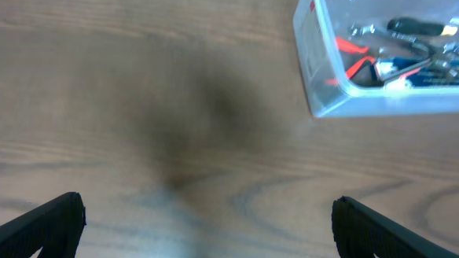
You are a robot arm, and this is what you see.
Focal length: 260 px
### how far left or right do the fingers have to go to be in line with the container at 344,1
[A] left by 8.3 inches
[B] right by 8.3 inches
[B] right by 8.3 inches

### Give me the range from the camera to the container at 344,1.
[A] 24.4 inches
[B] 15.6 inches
[B] 15.6 inches

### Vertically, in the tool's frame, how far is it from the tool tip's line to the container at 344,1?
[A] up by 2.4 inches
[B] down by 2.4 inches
[A] up by 2.4 inches

